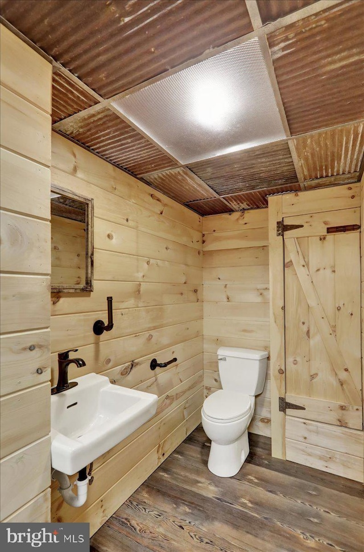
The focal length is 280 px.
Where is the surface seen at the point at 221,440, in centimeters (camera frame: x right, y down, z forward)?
(30, 123, 212)

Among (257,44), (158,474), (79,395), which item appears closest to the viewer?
(257,44)

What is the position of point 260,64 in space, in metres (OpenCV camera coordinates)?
(0.30, -0.81, 1.09)

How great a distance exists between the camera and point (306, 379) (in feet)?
7.66

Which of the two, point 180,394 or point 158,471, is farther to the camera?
point 180,394

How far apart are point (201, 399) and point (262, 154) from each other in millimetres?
2435

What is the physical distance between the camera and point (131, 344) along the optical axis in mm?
1983

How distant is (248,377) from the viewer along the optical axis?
2.59 meters

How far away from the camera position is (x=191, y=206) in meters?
2.83

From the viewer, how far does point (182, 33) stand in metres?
0.96

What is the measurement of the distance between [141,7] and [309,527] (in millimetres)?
2637

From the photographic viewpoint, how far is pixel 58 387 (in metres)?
1.40

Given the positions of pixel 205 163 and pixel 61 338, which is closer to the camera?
pixel 61 338

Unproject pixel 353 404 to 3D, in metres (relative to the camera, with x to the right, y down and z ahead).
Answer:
(1.33, 0.99, 2.18)

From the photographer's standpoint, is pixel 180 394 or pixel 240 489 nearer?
pixel 240 489

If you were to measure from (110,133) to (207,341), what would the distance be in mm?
2229

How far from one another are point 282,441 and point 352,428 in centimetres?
55

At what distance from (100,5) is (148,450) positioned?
250 cm

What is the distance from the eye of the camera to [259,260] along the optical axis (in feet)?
9.32

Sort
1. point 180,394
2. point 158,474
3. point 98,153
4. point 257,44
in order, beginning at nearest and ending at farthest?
1. point 257,44
2. point 98,153
3. point 158,474
4. point 180,394

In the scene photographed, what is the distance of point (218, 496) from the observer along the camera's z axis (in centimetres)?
194

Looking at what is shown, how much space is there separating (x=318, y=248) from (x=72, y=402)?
6.86ft

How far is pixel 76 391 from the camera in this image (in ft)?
4.78
